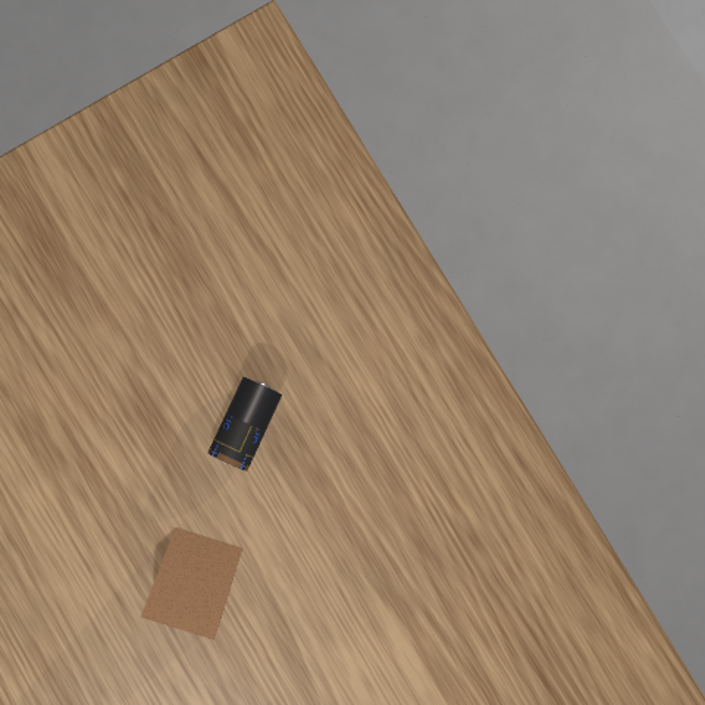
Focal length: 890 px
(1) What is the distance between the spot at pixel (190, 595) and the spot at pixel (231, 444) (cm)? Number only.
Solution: 8.8
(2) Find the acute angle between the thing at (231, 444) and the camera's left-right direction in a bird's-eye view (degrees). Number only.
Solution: 66
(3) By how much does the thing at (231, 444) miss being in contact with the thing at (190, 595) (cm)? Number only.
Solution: 4.6
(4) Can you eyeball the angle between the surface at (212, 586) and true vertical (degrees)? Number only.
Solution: 46
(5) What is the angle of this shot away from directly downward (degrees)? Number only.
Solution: 7
